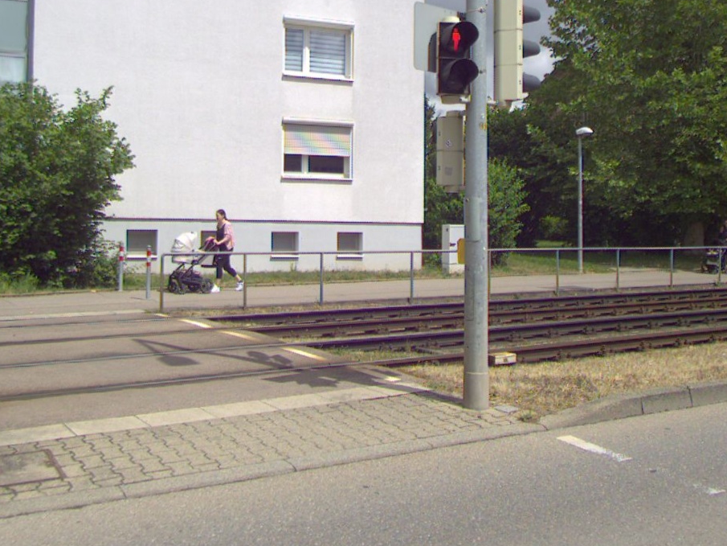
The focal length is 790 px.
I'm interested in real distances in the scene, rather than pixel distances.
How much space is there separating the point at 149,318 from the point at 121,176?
916 centimetres

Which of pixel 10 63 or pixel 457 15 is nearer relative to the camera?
pixel 457 15

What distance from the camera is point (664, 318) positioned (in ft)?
43.9

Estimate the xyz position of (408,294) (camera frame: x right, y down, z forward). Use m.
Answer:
(0.84, 0.39, 15.34)

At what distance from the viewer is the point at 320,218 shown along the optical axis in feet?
69.3

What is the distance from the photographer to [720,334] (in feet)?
35.7

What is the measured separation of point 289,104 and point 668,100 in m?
12.2

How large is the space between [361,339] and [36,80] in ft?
40.1

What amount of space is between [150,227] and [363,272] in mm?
5462

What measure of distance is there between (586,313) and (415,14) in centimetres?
757

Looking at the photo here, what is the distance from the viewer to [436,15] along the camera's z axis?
19.6 feet

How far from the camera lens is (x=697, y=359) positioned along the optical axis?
8.28m

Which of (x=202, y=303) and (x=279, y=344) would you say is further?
(x=202, y=303)

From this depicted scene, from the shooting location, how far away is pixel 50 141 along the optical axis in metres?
15.4

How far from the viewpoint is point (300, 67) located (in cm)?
2089

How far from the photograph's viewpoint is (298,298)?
1387 cm

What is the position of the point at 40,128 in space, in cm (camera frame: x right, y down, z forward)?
(-651, -279, 1543)

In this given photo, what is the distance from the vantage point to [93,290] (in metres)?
14.3

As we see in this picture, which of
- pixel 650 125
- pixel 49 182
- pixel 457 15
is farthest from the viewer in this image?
pixel 650 125

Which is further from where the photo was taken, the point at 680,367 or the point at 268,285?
the point at 268,285

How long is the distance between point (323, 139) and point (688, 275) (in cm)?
1019

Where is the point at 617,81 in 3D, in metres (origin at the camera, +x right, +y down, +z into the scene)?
(8.80, -6.41, 27.58)

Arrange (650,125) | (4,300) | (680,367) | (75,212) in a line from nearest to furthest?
1. (680,367)
2. (4,300)
3. (75,212)
4. (650,125)
